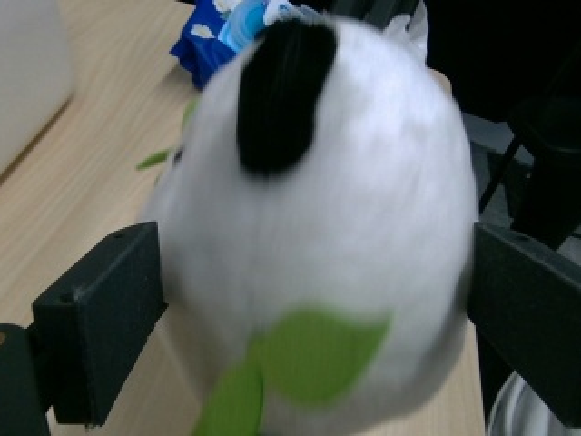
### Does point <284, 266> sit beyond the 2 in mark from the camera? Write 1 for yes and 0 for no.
1

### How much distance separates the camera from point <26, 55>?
It's roughly 10 in from the lens.

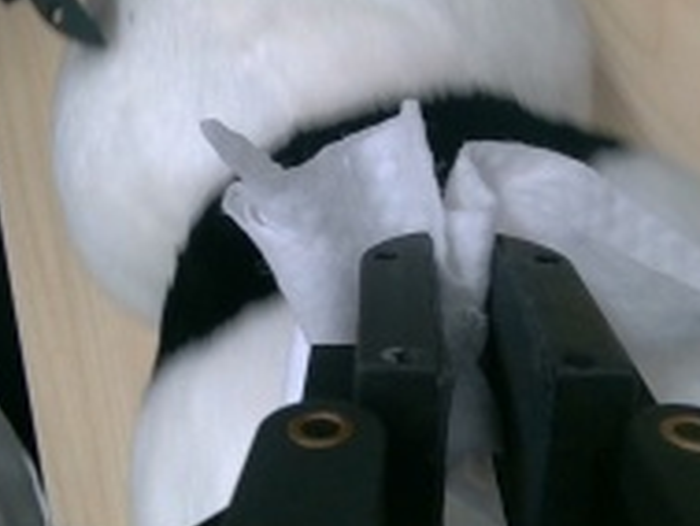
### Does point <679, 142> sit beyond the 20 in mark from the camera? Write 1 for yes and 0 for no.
0

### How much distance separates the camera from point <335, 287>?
It's roughly 4 in from the lens.

